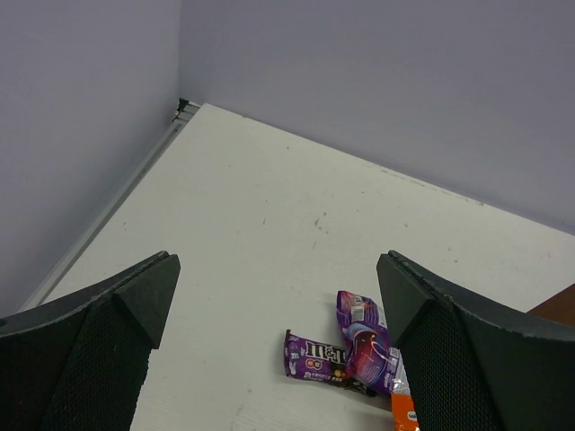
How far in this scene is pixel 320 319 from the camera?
0.492 m

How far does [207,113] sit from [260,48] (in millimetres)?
177

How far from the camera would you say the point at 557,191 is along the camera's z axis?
0.762 metres

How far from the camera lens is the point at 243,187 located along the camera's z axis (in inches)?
24.63

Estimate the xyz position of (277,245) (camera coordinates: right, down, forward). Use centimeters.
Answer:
(-2.6, 4.3, 55.9)

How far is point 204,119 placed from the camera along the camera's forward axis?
72.4 centimetres

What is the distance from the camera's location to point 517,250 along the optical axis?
2.315 ft

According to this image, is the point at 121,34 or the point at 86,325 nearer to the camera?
the point at 86,325

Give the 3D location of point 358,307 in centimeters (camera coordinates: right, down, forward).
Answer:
(8.9, 12.3, 48.3)

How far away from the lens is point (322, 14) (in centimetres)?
60.1

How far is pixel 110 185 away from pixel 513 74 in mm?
721

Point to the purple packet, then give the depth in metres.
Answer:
(367,346), 0.427 metres

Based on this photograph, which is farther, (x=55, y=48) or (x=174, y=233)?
(x=174, y=233)

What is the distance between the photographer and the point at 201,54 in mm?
686

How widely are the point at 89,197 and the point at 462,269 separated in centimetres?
63.5

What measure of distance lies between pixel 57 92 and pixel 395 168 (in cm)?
64.2

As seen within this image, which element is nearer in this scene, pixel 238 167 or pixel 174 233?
pixel 174 233

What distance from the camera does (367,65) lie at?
0.647 metres
